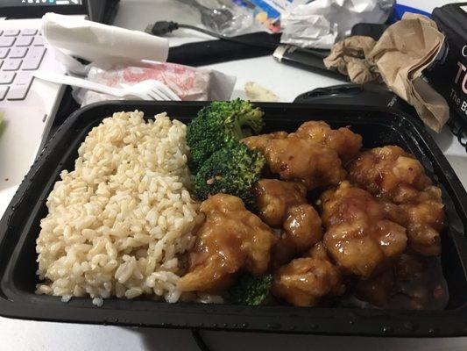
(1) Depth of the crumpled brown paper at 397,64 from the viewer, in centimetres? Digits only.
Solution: 47.4
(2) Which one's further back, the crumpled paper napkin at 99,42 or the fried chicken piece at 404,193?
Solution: crumpled paper napkin
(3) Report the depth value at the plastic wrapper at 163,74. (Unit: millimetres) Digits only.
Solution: 488
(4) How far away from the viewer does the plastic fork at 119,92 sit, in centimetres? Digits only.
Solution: 46.9
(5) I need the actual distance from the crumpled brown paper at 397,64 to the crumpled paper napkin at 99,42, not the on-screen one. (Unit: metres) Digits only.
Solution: 0.234
